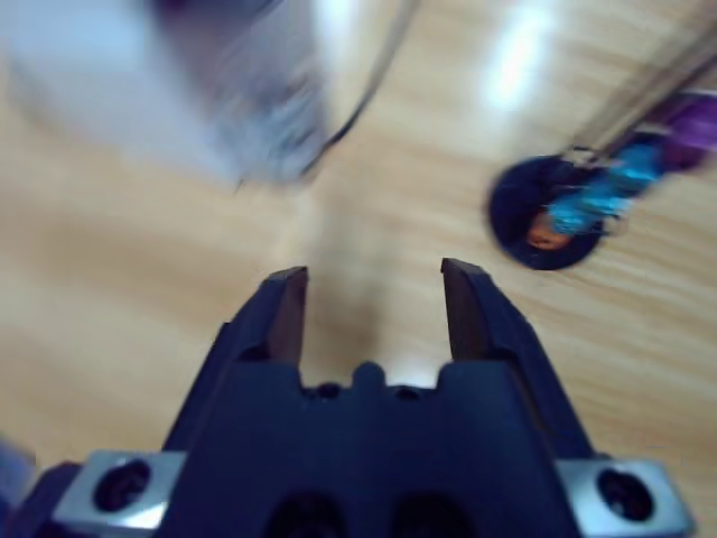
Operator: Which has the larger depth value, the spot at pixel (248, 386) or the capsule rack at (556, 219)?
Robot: the capsule rack at (556, 219)
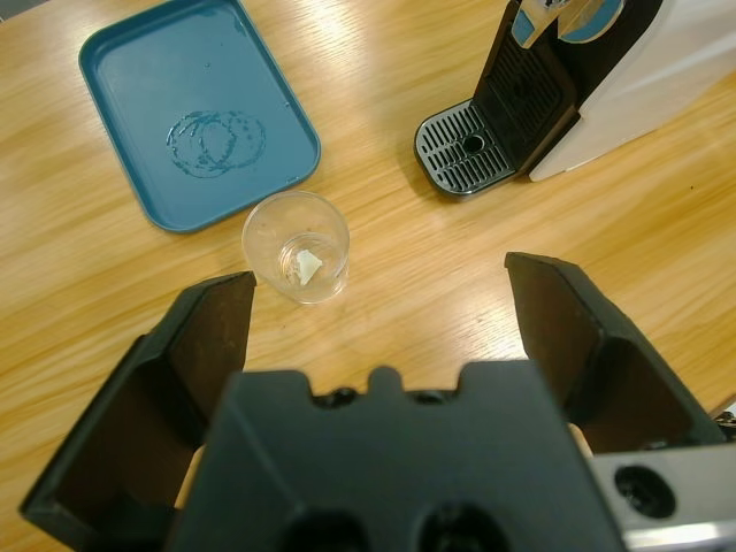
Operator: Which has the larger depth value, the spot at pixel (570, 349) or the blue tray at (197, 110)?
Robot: the blue tray at (197, 110)
